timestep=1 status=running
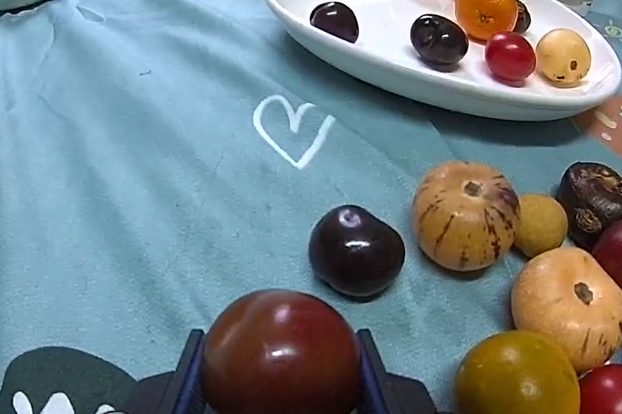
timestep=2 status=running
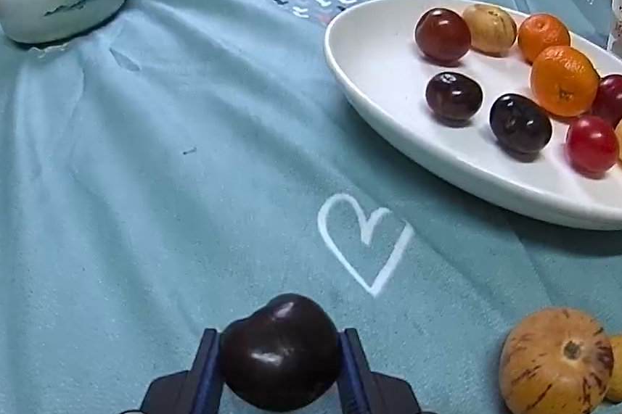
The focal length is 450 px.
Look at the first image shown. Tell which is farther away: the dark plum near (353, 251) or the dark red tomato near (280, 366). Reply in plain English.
Of the two, the dark plum near (353, 251) and the dark red tomato near (280, 366), the farther is the dark plum.
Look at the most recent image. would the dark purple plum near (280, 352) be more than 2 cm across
Yes.
